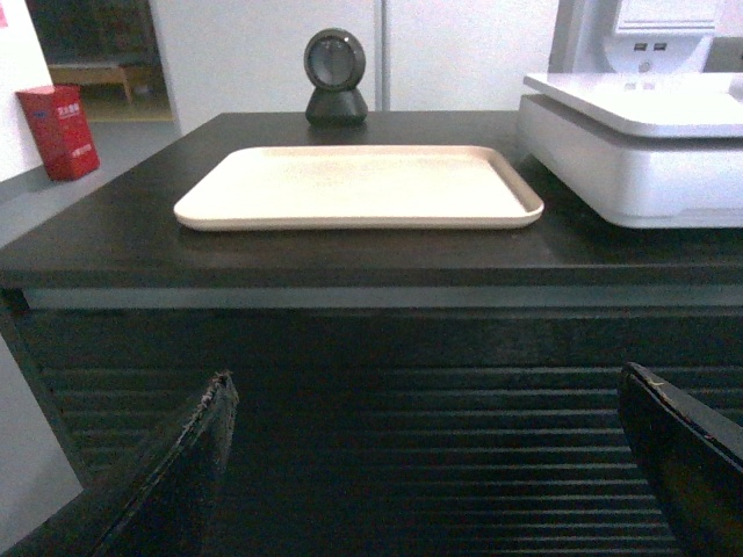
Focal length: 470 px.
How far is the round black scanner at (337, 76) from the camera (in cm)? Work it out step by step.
Real size ≈ 8.6 cm
Endpoints: (307, 78), (362, 75)
Apparent size = √((362 - 307)² + (78 - 75)²) = 55 px
Depth = focal length × real size / apparent size = 470 × 8.6 / 55 = 73.5 cm
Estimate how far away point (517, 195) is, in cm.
42.7
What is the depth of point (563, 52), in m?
0.646
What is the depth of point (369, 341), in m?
0.347
